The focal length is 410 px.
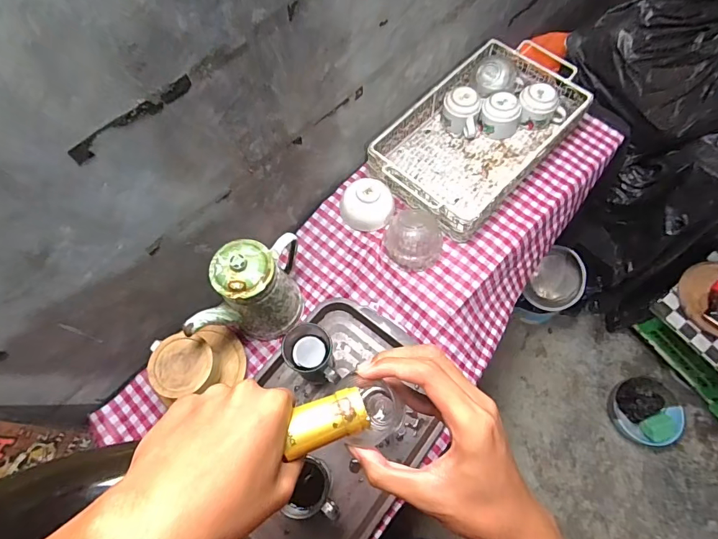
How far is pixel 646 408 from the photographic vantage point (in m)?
1.270

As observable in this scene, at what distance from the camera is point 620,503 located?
129.3 cm

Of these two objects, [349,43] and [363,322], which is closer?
[349,43]

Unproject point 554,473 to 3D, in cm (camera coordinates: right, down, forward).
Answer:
(63.3, 66.1, 133.1)

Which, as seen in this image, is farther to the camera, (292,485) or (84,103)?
(84,103)

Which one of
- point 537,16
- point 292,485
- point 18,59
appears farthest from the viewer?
point 537,16

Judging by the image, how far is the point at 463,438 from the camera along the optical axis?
242mm

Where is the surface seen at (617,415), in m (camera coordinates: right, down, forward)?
(0.816, 0.462, 1.296)

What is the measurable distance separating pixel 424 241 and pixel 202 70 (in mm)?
447

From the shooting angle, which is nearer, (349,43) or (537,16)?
(349,43)

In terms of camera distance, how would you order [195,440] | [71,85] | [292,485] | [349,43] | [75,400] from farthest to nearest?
[75,400]
[349,43]
[71,85]
[292,485]
[195,440]

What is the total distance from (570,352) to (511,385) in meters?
0.258

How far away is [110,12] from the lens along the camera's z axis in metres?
0.365

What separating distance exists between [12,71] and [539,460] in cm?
155.6

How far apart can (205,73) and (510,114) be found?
0.637 meters

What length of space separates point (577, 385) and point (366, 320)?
1.061 m

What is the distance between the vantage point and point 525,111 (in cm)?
87.4

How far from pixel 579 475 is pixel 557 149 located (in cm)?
105.9

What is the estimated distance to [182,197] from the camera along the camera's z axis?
57.8 centimetres

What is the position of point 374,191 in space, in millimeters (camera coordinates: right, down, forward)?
(31, -152, 802)

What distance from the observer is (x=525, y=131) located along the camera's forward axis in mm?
916

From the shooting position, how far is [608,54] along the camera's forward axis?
33.33 inches

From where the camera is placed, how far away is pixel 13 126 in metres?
0.370
